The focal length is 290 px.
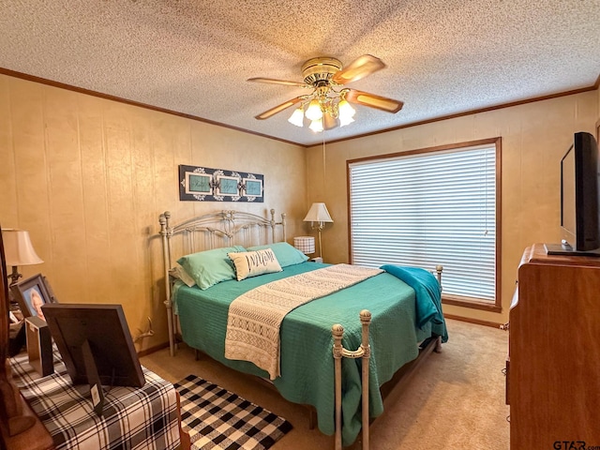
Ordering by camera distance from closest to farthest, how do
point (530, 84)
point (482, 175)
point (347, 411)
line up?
point (347, 411)
point (530, 84)
point (482, 175)

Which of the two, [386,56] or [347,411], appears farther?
[386,56]

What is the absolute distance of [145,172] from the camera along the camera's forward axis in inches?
117

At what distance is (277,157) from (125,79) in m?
2.31

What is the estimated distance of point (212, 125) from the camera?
3562 mm

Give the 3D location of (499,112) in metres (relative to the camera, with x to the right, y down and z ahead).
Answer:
(2.19, -1.23, 3.23)

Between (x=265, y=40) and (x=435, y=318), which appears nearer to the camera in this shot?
(x=265, y=40)

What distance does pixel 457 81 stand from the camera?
2572 mm

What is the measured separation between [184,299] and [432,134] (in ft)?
11.2

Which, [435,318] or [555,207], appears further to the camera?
[555,207]

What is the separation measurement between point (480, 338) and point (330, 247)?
7.72 ft

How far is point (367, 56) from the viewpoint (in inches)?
63.6

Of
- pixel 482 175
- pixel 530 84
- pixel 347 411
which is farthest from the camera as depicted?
pixel 482 175

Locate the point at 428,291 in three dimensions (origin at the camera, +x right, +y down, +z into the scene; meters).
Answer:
(1.11, 0.57, 2.53)

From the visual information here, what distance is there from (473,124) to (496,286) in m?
1.88

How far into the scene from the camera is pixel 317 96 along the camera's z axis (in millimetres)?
2225

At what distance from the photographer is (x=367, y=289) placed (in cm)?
248

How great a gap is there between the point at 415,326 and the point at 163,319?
8.24ft

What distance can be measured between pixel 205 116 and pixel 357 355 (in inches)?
118

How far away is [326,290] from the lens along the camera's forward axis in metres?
2.43

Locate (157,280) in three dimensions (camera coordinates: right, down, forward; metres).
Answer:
(-1.50, 0.58, 3.08)

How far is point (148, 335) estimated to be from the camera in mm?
2990

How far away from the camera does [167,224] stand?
120 inches
